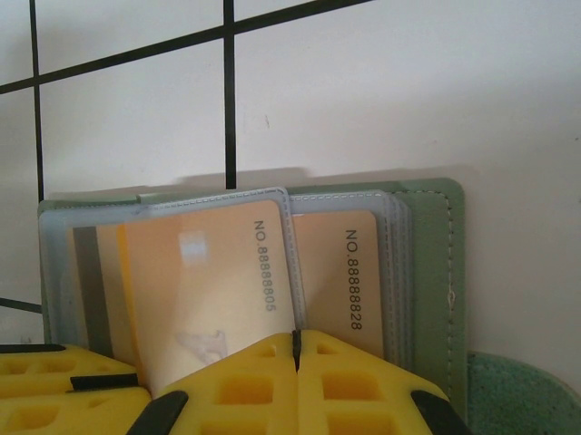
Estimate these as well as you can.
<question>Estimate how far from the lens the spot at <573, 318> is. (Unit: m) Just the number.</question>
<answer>0.077</answer>
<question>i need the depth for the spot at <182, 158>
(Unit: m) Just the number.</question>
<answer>0.120</answer>
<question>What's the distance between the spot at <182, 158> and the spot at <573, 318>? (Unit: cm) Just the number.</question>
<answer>11.5</answer>
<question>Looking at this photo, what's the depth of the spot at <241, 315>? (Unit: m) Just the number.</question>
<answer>0.098</answer>
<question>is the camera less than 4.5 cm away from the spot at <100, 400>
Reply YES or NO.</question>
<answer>NO.</answer>
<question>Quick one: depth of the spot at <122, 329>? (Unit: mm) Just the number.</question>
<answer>121</answer>
